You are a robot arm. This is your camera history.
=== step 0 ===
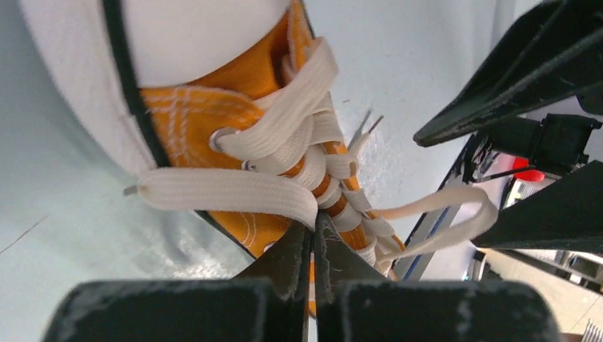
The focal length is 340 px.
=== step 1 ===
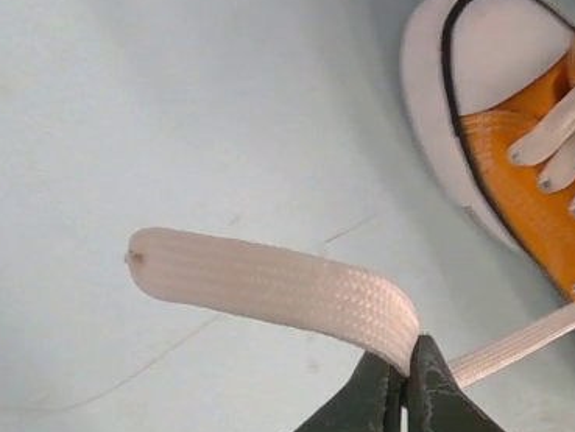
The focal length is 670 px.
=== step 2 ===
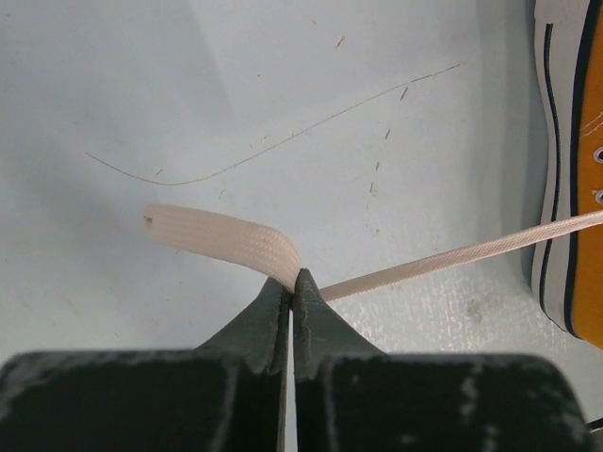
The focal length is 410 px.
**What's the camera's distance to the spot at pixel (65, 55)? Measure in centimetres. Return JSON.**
{"answer_cm": 15.3}

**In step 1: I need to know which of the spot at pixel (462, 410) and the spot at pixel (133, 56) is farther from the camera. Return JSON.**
{"answer": "spot at pixel (133, 56)"}

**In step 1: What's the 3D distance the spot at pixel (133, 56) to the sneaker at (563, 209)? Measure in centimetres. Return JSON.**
{"answer_cm": 17.4}

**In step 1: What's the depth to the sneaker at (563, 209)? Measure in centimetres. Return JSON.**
{"answer_cm": 26.0}

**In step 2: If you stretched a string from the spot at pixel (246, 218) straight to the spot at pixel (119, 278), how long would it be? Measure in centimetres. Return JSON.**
{"answer_cm": 6.8}

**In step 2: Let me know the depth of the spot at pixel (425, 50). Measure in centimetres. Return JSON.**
{"answer_cm": 17.9}

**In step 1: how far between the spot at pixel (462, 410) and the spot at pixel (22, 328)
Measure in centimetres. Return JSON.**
{"answer_cm": 20.4}

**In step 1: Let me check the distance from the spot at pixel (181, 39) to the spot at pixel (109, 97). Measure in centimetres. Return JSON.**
{"answer_cm": 3.3}

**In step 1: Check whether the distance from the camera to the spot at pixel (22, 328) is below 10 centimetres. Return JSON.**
{"answer": false}

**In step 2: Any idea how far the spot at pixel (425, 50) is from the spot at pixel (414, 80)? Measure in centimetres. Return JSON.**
{"answer_cm": 1.3}

